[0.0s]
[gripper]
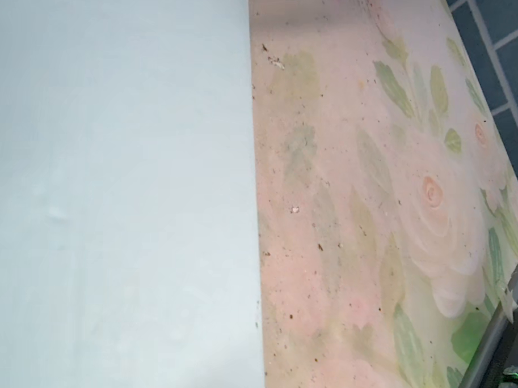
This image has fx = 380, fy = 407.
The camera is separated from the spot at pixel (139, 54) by 0.11 m.
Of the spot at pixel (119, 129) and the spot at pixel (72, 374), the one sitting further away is the spot at pixel (119, 129).
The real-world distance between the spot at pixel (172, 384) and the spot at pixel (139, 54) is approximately 0.08 m.
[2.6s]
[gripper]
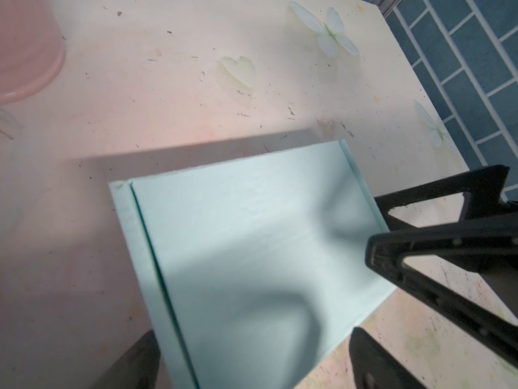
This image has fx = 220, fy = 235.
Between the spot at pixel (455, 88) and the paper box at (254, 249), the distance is 0.55 m.
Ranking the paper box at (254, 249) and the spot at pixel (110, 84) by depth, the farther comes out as the spot at pixel (110, 84).
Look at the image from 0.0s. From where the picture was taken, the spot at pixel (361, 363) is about 0.20 m away.
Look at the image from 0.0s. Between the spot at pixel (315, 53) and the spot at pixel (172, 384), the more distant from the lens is the spot at pixel (315, 53).
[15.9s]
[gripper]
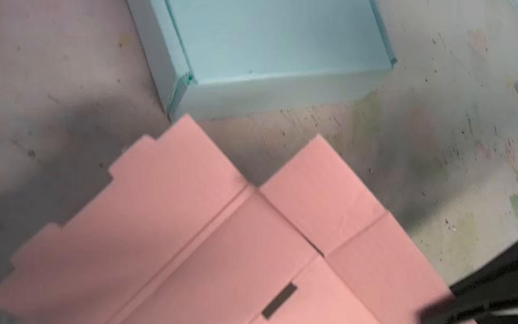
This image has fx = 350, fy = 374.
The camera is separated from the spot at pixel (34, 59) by 0.20 m.
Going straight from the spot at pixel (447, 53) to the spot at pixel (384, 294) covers 0.29 m.
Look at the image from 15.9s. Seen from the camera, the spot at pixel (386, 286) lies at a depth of 0.16 m.
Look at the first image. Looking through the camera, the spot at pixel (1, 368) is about 0.06 m away.
